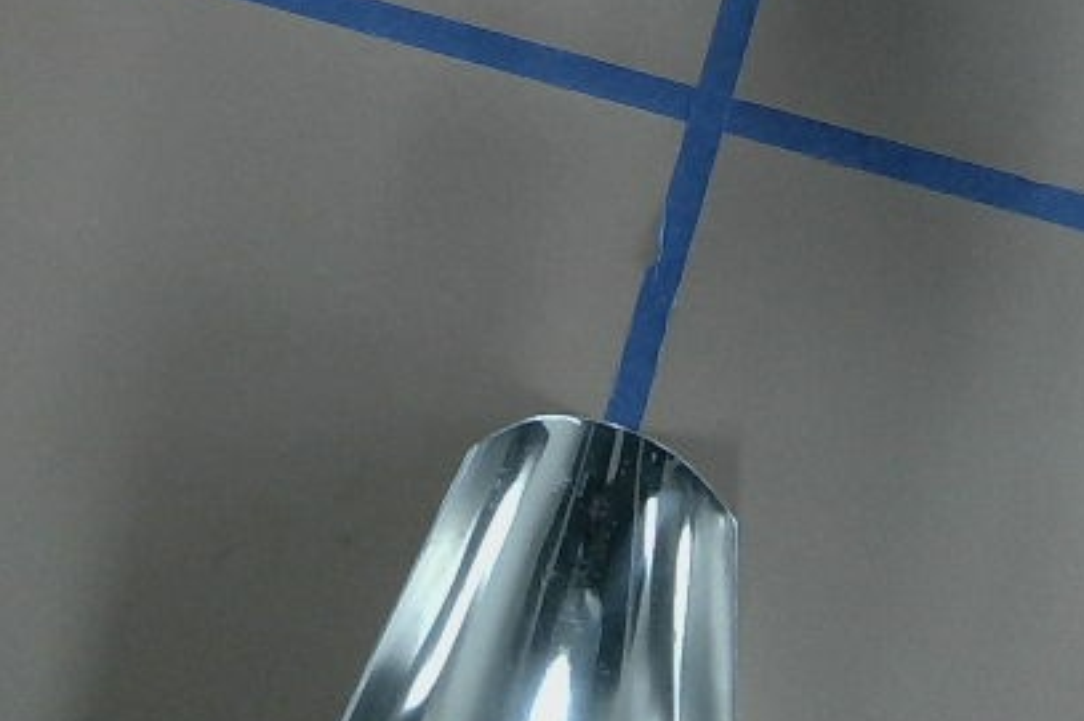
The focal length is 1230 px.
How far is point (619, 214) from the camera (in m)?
0.332
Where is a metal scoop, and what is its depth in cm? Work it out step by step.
Pixel: (536, 717)
Endpoints: (382, 639), (733, 639)
Span in the image = 733 − 382 = 351 px
Real span ≈ 8.8 cm
Distance from the camera = focal length × real span / span in the image = 1230 × 8.8 / 351 = 30.8 cm
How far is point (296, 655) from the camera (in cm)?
32.4
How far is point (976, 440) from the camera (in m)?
0.327
